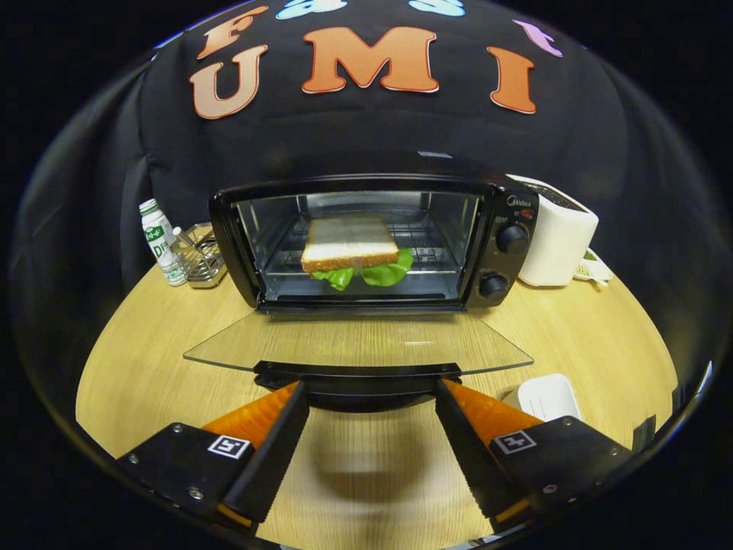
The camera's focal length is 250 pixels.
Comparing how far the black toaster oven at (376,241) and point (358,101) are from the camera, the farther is point (358,101).
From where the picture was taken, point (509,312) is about 0.310 meters away.
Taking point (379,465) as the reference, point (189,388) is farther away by 0.058 meters.
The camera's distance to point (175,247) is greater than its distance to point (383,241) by 0.050 meters.
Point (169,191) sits 0.656 meters from the camera.
